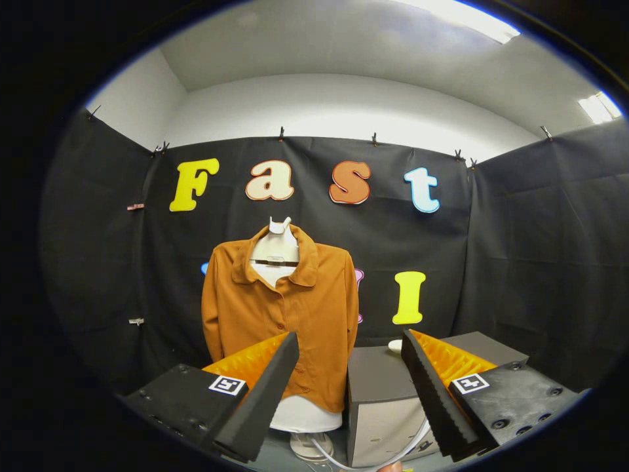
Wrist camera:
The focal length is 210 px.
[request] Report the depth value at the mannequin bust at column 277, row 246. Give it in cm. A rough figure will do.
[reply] 57 centimetres
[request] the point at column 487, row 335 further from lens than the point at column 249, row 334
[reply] yes
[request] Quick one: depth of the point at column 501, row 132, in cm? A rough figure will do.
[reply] 114 centimetres
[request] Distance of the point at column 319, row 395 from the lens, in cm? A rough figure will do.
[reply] 44 centimetres
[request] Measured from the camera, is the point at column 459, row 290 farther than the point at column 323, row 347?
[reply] yes
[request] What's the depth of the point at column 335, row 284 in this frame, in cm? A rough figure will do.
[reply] 53 centimetres
